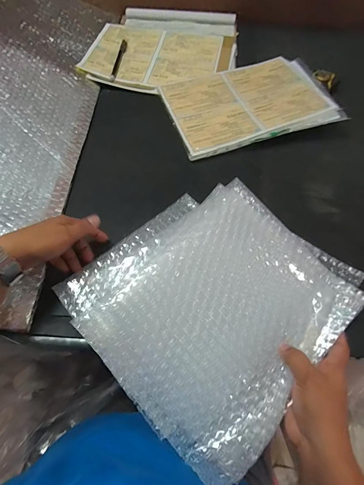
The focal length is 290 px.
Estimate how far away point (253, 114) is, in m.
0.570
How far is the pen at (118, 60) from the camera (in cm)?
65.6
